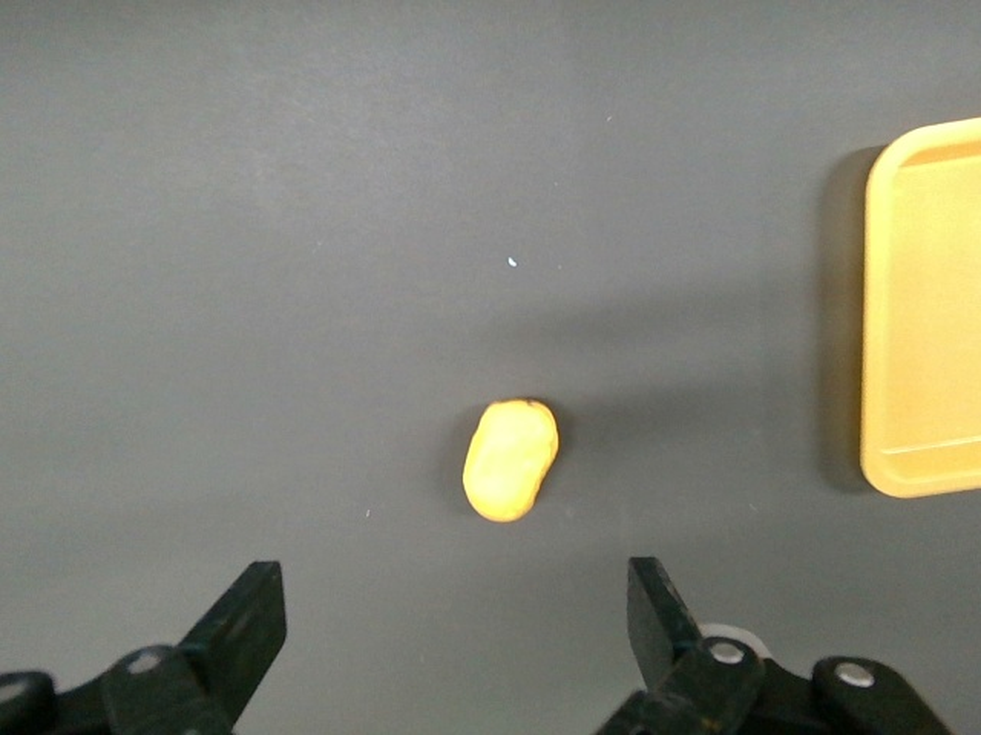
the potato width:
5.8 cm
est. length of the potato:
9.2 cm
